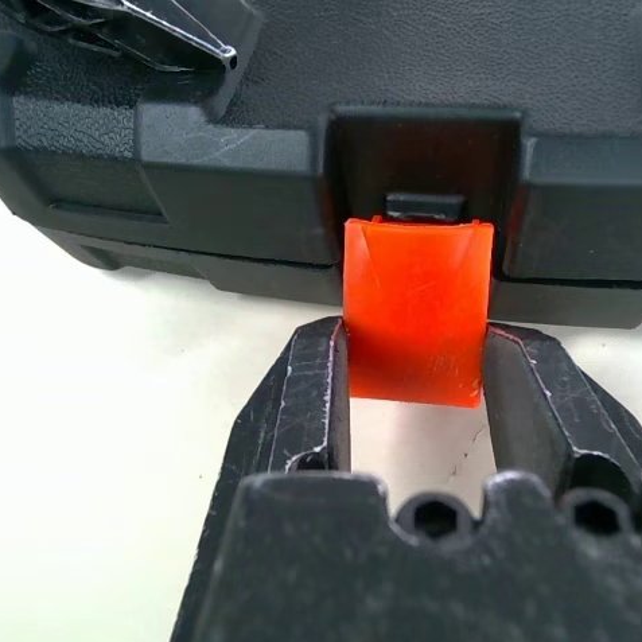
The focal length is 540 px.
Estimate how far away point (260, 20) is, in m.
0.117
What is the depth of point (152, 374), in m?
0.142
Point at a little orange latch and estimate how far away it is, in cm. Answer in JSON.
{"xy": [416, 279], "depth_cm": 10.1}
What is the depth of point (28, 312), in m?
0.155
